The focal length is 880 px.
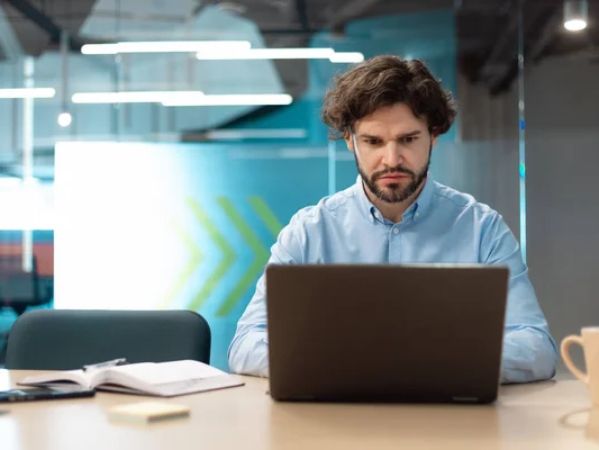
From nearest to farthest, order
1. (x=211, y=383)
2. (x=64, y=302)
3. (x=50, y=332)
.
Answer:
(x=211, y=383) < (x=50, y=332) < (x=64, y=302)

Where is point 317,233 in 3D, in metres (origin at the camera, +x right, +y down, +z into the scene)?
(0.05, 0.02, 2.45)

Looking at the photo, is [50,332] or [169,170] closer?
[50,332]

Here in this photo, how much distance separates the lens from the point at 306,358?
1385 millimetres

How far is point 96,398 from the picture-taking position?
154cm

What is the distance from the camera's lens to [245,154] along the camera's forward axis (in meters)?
5.11

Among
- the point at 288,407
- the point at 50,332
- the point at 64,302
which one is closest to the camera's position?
the point at 288,407

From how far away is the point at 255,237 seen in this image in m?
5.04

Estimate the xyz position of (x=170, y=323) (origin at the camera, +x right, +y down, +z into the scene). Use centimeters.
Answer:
(-32, 24, 216)

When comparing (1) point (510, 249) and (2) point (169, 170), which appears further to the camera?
(2) point (169, 170)

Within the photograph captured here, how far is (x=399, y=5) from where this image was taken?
17.2 ft

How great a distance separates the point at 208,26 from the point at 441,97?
2.99 metres

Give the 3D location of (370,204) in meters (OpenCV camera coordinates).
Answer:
(0.20, -0.06, 2.47)

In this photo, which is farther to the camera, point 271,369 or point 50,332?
point 50,332

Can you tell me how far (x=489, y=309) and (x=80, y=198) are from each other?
160 inches

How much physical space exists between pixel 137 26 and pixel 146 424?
4315 mm

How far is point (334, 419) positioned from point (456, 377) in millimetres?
223

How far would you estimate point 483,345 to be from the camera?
1361mm

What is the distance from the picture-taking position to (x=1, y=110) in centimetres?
519

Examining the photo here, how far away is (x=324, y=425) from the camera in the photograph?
125cm

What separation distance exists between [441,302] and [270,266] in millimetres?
266

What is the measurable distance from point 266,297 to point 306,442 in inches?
10.8

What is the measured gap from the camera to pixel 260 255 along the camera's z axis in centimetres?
503
